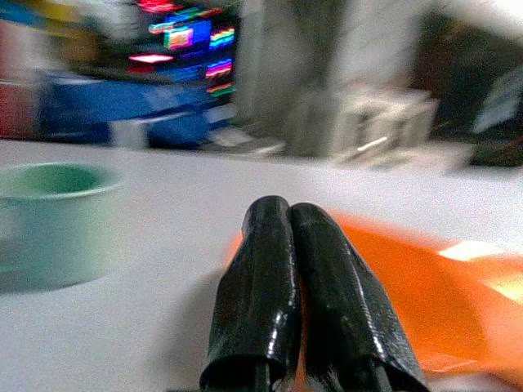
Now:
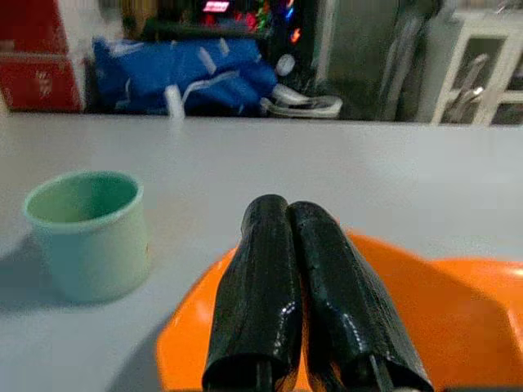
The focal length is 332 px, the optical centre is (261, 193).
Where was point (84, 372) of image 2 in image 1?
[141, 332]
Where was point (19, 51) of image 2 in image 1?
out of view
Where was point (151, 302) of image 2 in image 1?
[177, 280]
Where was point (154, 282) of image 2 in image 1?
[171, 266]
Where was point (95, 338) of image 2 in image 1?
[137, 308]
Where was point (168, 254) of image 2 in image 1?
[174, 246]
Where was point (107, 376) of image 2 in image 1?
[165, 332]
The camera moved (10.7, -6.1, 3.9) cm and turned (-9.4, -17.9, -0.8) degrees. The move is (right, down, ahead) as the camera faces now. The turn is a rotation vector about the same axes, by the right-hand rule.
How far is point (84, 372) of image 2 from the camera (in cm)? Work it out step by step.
Match in image 1: (141, 332)
Lens distortion: small
With the camera's turn undone = (141, 332) rotated by (9.4, 17.9, 0.8) degrees = (251, 264)
Shift in x = 251 - 84 = 167 px
Pixels from centre = 251 - 261 = -10 px
Depth = (focal length · move right - pixels from centre · move ahead) / shift = (332 · 10.7 - (-10) · 3.9) / 167 = (3552.4 - (-39)) / 167 = 3591.4 / 167 = 21.5 cm
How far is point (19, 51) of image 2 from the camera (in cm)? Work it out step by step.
Match in image 1: out of view, so can't triangulate
Estimated depth ≈ 60.7 cm
